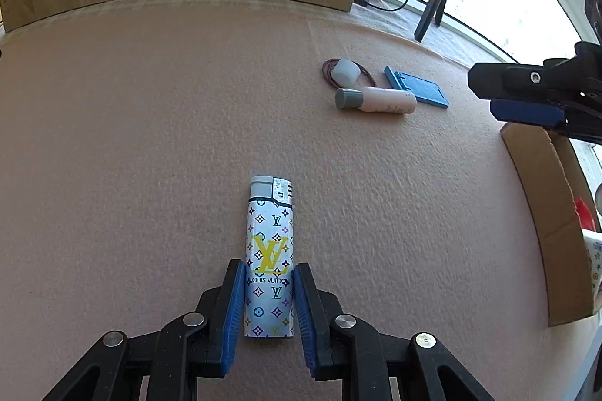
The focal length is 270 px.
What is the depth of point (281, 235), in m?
0.128
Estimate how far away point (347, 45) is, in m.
0.239
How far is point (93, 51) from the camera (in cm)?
18.5
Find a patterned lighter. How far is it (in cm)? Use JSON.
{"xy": [268, 316], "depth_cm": 10.9}
